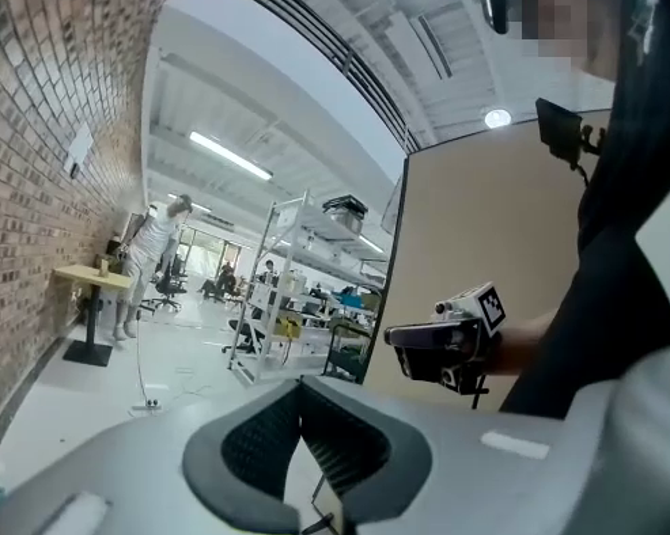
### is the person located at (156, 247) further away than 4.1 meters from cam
No.

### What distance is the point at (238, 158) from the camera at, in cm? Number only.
220.4

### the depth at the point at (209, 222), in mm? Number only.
4153

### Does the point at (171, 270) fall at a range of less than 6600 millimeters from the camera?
Yes.

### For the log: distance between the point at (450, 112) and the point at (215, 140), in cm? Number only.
341.0

